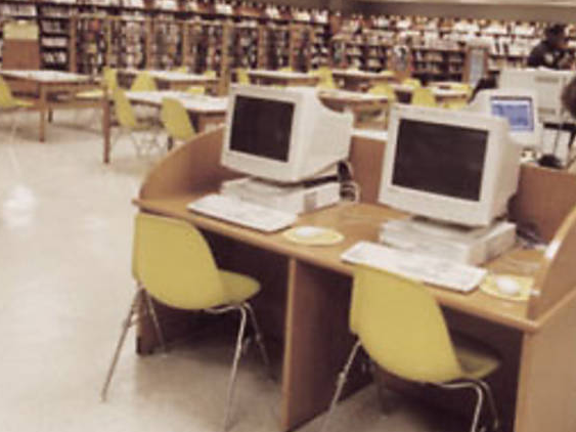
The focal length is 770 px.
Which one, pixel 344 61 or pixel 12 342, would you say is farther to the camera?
pixel 344 61

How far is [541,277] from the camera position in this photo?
220cm

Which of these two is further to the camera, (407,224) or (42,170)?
(42,170)

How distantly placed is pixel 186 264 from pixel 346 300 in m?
0.69

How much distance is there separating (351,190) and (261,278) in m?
0.66

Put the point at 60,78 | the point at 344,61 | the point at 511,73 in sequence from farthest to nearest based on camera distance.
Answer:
the point at 344,61, the point at 60,78, the point at 511,73

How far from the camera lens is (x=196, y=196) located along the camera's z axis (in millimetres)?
3496

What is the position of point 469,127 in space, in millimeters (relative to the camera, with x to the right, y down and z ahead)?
(640, -313, 2701)

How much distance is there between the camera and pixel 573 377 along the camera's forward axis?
2.61 meters

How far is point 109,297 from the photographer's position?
4.18 metres

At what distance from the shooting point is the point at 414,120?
288 cm

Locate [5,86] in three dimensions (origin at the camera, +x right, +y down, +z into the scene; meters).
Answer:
(-3.26, -1.50, 8.98)

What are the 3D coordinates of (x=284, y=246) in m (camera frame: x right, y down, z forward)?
(-0.01, 0.11, 2.78)

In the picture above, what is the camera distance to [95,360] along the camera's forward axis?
3421mm

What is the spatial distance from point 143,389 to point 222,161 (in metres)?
1.03

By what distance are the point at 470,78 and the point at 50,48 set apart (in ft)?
28.3

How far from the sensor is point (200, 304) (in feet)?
9.47

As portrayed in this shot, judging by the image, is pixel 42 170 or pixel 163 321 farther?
pixel 42 170

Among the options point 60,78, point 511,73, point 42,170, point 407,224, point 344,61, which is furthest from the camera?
point 344,61

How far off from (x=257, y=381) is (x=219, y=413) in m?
0.33

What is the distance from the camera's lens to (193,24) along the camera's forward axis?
14.7 m

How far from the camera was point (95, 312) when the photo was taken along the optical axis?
13.0 ft

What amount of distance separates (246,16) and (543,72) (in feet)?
41.6
